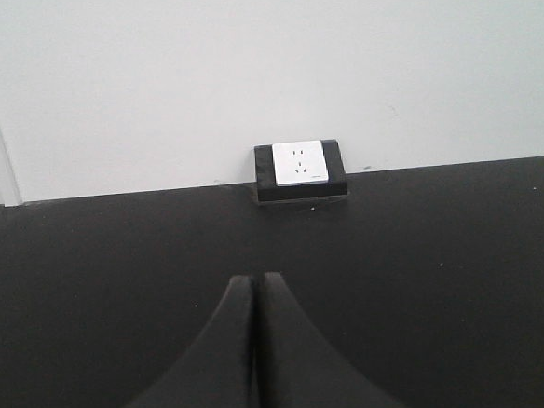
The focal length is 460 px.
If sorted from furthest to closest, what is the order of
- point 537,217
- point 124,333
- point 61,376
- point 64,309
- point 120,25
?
point 120,25 > point 537,217 > point 64,309 > point 124,333 > point 61,376

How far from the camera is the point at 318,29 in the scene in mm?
733

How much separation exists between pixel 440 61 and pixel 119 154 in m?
0.571

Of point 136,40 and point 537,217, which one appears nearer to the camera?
point 537,217

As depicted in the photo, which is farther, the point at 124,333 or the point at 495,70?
the point at 495,70

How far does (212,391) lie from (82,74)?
77.2cm

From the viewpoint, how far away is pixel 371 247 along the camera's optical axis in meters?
0.611

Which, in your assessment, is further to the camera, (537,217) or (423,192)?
(423,192)

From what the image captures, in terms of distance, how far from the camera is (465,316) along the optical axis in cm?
48.0

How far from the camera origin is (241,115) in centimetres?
78.8

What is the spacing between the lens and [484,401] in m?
0.386

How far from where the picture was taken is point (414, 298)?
20.07 inches

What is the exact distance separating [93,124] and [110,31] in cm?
15.9

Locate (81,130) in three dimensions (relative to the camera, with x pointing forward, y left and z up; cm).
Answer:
(77.7, 32.9, 12.7)

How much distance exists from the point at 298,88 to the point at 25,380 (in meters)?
0.572

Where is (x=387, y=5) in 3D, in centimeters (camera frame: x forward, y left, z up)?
(72.4, -18.1, 31.5)

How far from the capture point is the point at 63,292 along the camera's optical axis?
1.838ft

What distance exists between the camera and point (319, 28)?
0.733 m

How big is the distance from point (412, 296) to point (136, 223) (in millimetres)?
426

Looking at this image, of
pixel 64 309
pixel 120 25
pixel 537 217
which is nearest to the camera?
pixel 64 309

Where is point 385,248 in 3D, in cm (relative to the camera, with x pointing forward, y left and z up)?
(60.6, -14.8, -5.8)

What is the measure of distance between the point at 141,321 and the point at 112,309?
0.155 ft

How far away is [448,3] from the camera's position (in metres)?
0.729
